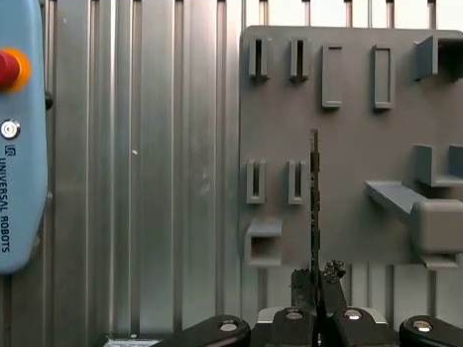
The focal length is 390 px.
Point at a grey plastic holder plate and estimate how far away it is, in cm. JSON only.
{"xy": [348, 84], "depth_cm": 35.7}
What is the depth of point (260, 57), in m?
0.342
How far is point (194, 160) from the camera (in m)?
0.362
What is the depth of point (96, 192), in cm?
36.2
